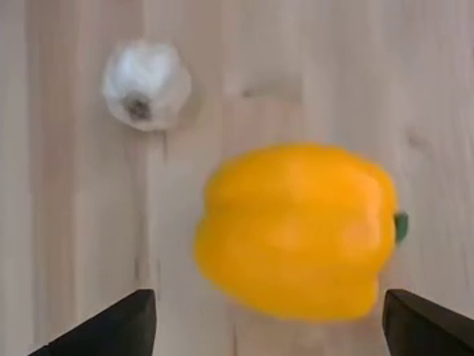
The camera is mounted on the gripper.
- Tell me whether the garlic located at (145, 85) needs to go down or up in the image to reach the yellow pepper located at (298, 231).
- Down.
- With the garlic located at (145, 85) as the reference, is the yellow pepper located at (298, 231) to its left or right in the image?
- Right.
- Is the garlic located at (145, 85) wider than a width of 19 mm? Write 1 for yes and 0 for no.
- 1
